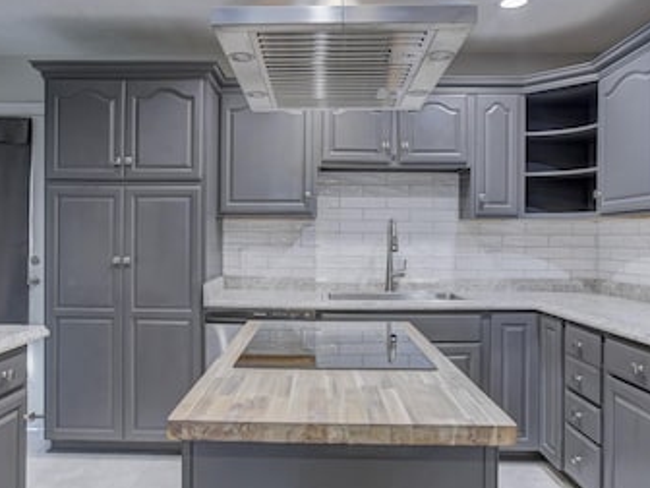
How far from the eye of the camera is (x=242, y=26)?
147 centimetres

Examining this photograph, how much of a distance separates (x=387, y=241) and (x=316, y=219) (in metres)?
0.51

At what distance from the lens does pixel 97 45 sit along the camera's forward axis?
3.88 metres

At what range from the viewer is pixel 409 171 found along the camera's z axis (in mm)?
3716

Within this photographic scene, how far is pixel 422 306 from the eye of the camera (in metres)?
3.21

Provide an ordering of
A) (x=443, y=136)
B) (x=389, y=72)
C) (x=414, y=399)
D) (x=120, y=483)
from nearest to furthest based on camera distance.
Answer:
(x=414, y=399), (x=389, y=72), (x=120, y=483), (x=443, y=136)

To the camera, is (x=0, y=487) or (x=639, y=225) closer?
(x=0, y=487)

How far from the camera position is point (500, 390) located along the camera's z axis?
3.20 meters

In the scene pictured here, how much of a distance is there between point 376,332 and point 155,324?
5.34ft

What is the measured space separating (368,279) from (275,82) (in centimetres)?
220

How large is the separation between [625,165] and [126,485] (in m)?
3.08

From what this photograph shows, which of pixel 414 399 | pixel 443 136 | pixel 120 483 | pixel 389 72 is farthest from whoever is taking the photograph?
pixel 443 136

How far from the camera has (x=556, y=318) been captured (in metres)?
3.00

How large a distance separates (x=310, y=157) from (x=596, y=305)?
1890mm

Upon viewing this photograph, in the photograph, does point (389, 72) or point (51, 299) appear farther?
point (51, 299)

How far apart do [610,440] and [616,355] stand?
0.39 meters

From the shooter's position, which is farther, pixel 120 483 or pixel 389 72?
pixel 120 483

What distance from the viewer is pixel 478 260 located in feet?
12.7

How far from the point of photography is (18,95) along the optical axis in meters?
4.07

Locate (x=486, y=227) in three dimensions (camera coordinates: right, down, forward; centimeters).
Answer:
(112, -11, 386)

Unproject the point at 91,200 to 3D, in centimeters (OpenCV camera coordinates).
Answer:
(-135, -25, 333)

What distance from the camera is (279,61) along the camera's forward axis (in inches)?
66.6

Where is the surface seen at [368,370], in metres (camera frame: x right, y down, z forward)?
(0.12, 0.34, 1.53)
